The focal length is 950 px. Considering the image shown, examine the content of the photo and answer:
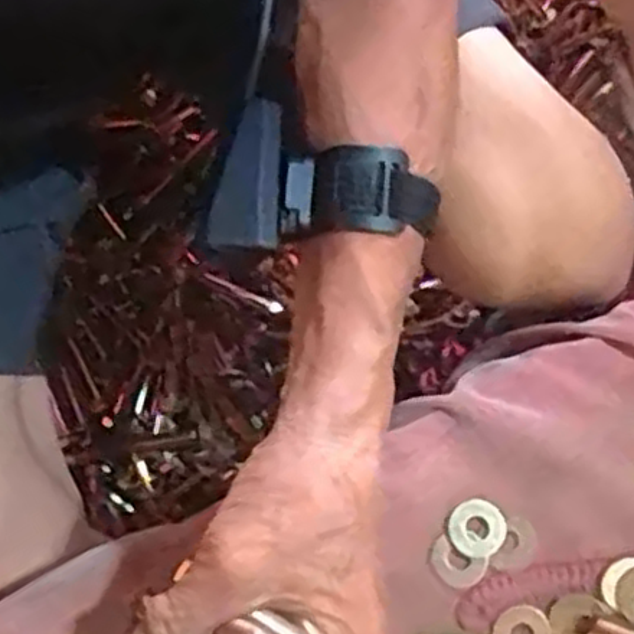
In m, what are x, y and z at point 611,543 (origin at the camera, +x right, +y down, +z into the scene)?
(0.128, 0.098, 0.411)

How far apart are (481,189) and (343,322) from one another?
9.7 cm

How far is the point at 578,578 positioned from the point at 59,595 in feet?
0.754

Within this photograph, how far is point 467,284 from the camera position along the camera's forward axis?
1.525ft

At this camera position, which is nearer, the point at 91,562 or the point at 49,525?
the point at 91,562

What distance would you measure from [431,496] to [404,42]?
19.7 cm

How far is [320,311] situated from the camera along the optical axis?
382mm

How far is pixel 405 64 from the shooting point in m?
0.390

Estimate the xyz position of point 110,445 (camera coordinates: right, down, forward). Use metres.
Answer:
(-0.158, 0.098, 0.738)

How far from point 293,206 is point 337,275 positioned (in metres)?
0.040

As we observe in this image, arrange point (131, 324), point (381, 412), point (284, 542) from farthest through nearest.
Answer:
point (131, 324)
point (381, 412)
point (284, 542)

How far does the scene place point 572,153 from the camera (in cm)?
41.5

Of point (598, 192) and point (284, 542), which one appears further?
point (598, 192)

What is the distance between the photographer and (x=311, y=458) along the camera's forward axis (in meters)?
0.362

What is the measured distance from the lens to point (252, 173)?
38.9cm

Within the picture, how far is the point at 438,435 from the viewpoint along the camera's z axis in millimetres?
428

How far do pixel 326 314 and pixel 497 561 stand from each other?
13.8cm

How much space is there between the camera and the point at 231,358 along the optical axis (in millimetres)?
734

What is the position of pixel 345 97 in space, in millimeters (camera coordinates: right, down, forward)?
(12, -92, 393)

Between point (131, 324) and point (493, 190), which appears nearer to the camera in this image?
point (493, 190)

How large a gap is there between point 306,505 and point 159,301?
15.85 inches

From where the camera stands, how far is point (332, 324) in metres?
0.379

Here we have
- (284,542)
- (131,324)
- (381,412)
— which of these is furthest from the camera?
(131,324)
